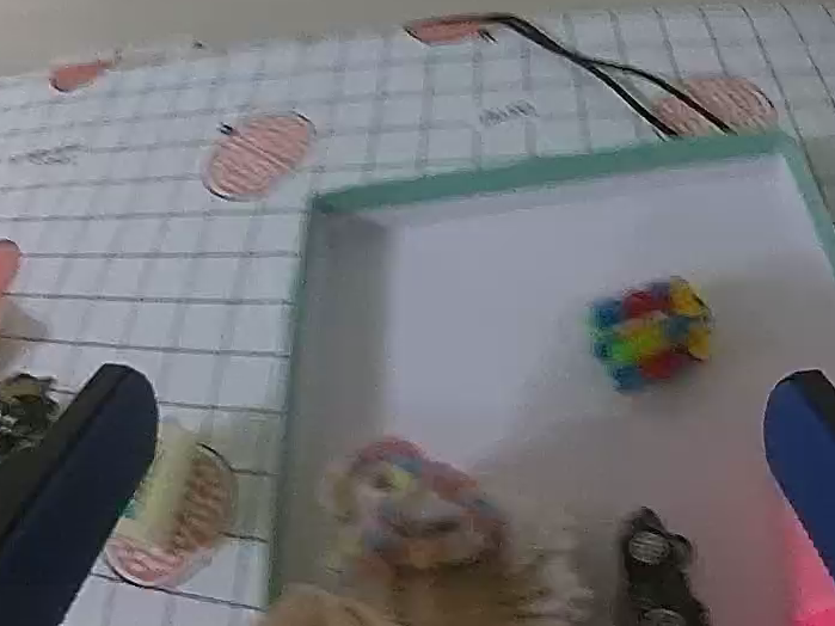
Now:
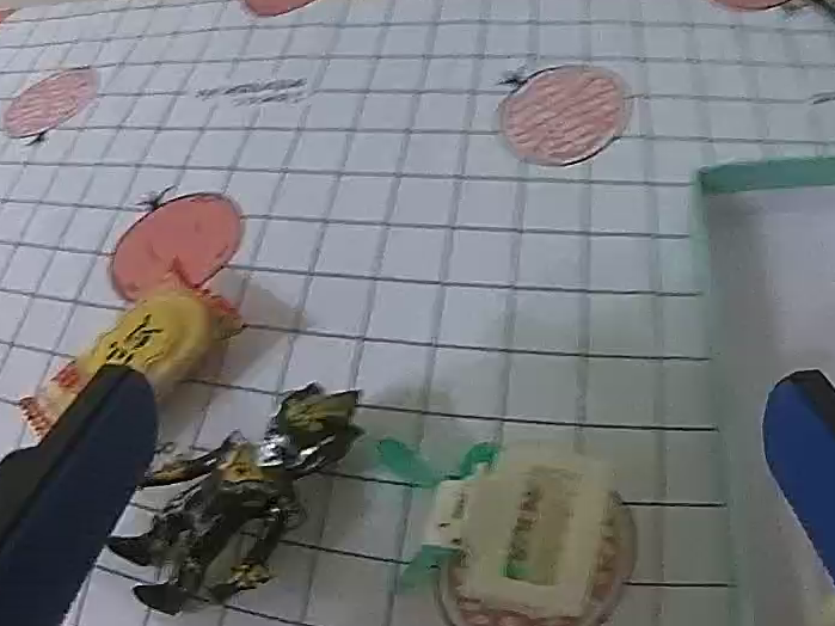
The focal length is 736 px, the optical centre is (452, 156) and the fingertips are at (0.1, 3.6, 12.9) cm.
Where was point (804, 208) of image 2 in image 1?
[429, 221]
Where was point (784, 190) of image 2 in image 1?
[408, 206]
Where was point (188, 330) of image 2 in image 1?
out of view
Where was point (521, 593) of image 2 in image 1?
[134, 531]
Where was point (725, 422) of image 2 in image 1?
[300, 406]
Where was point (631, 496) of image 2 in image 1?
[237, 465]
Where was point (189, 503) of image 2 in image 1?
out of view
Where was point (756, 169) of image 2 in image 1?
[378, 189]
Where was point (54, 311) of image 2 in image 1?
out of view
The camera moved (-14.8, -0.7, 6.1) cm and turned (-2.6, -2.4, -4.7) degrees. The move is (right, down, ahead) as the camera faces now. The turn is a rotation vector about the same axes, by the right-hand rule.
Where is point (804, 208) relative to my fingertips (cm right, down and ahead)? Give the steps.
Match in image 1: (429, 221)
Lens distortion: too large to triangulate
Estimated depth ≈ 28.8 cm
Right of the camera ≈ 15.0 cm
Down from the camera ≈ 2.2 cm
From the fingertips = (right, down, depth) − fingertips = (15.0, 2.2, 28.8) − (0.1, 3.6, 12.9) = (14.9, -1.4, 15.9) cm
Would closing now pinch that exact spot? no
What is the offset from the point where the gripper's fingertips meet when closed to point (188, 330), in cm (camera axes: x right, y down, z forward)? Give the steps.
Match in image 1: out of view, so can't triangulate
Estimated depth ≈ 26.8 cm
Right of the camera ≈ -10.3 cm
Down from the camera ≈ 6.8 cm
From the fingertips = (right, down, depth) − fingertips = (-10.3, 6.8, 26.8) − (0.1, 3.6, 12.9) = (-10.4, 3.2, 13.9) cm
Would closing now pinch that exact spot? no
